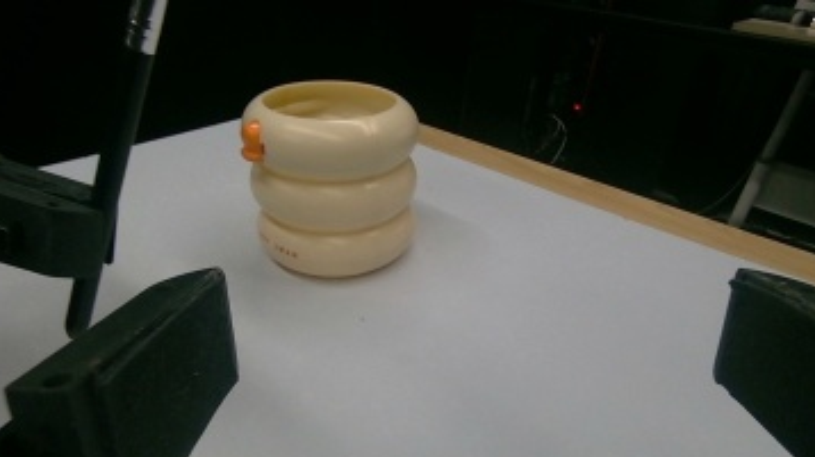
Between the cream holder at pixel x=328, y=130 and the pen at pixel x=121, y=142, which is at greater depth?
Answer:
cream holder
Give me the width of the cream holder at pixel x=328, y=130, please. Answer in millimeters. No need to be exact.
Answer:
95
